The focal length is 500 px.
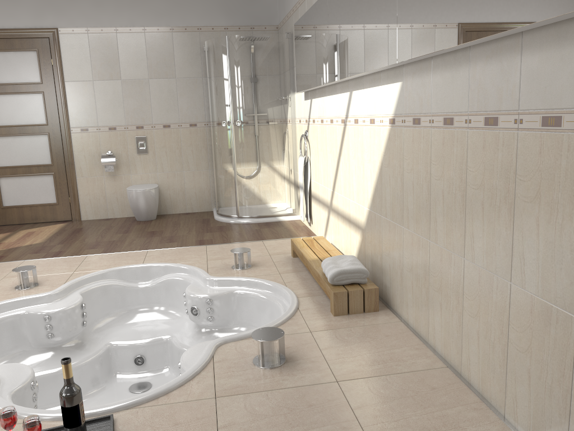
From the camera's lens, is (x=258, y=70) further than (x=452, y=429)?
Yes

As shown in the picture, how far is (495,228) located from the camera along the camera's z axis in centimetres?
174

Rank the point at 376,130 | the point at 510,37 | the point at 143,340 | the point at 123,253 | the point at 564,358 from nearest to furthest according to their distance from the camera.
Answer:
the point at 564,358
the point at 510,37
the point at 376,130
the point at 143,340
the point at 123,253

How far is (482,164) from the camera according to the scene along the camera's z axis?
1786 millimetres

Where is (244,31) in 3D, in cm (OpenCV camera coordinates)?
(-50, -212, 574)

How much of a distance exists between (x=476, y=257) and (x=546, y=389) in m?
0.52

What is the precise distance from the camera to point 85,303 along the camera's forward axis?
3.51 meters

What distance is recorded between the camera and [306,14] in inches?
157

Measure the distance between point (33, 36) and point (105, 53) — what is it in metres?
0.74

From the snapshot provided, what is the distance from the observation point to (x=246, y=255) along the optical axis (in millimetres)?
3665

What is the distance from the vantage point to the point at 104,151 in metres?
5.72

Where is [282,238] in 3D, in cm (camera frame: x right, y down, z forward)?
(-4, 21, 451)

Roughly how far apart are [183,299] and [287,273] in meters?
0.83

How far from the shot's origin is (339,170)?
3.66 m

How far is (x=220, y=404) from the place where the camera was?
1923 mm

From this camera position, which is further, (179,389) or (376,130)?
(376,130)

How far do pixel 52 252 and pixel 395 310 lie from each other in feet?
10.3

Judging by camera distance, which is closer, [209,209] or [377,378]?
[377,378]

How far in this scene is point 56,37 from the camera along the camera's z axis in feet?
17.7

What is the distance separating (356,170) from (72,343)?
2211 mm

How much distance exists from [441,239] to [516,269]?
52cm

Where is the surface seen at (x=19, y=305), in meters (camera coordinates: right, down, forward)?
(-1.70, 0.57, 3.17)

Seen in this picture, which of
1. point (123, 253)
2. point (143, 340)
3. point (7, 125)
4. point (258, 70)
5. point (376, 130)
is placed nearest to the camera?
point (376, 130)
